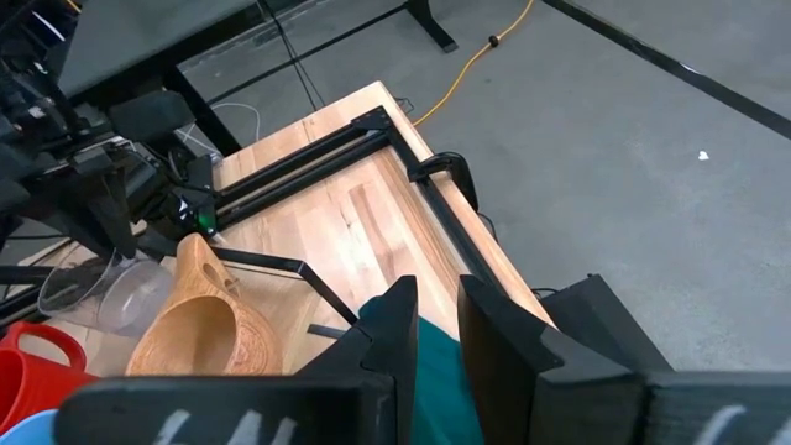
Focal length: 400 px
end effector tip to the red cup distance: 325 mm
